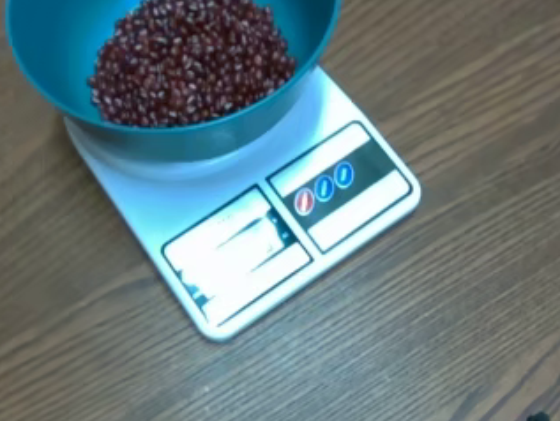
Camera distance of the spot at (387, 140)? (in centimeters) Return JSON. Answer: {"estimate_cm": 37.1}
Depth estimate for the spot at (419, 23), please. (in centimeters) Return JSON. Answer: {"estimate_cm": 40.9}
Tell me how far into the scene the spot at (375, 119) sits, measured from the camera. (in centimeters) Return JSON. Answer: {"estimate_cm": 37.7}
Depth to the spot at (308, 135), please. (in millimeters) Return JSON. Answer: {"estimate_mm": 346}
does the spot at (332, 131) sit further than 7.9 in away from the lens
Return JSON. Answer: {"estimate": true}
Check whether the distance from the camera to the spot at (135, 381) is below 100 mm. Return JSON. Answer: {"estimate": false}
